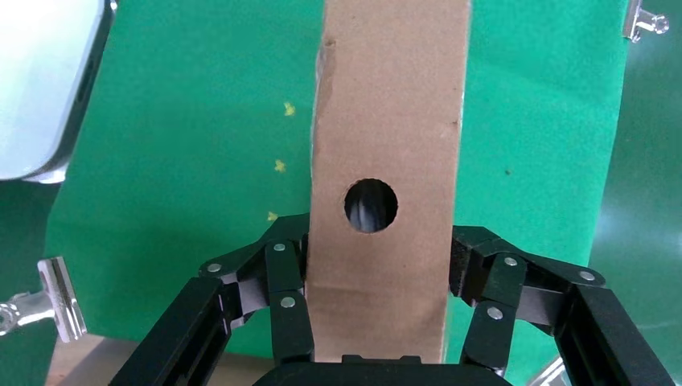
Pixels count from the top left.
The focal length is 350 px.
**Question:** Checking: how far is the surface at (129, 174) from my camera right now, in m?
**Answer:** 0.355 metres

**Question:** Checking: how far is the surface at (515, 130) from my camera right now, in m?
**Answer:** 0.444 metres

**Question:** Checking: how far is the surface at (552, 153) from my camera right now, in m?
**Answer:** 0.454 metres

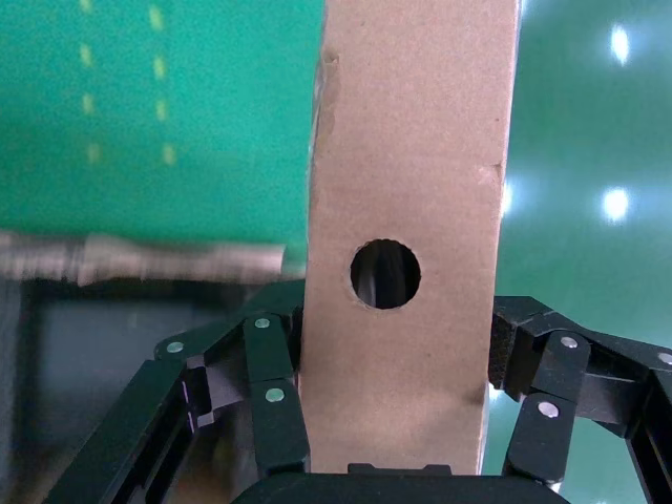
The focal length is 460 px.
**Question:** Checking: how far is the surface at (88, 314) from my camera right now, in m?
**Answer:** 0.532 metres

**Question:** Checking: how far is the surface at (159, 147) from my camera right now, in m?
**Answer:** 0.547 metres

**Question:** Checking: how far is the surface at (24, 36) from my camera right now, in m?
**Answer:** 0.494 metres

